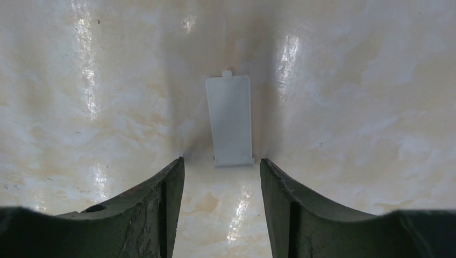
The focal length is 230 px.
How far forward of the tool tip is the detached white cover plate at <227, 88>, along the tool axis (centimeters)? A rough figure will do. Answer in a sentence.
The forward offset of the detached white cover plate at <227, 88> from the gripper's fingertips along the tool axis is 2 cm.
